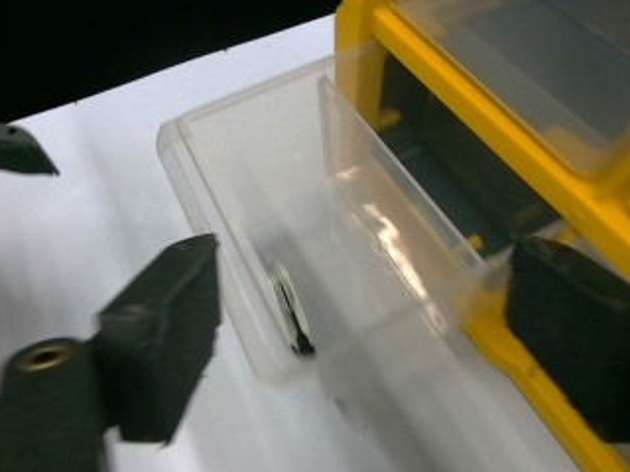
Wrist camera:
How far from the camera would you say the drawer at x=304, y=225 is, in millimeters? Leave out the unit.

268

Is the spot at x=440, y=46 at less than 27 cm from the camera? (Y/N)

Y

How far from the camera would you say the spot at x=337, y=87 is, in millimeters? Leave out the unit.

206

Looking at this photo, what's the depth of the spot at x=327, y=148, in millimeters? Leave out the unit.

231

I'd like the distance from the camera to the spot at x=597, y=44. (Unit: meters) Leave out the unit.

0.109

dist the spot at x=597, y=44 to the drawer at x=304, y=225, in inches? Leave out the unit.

7.2

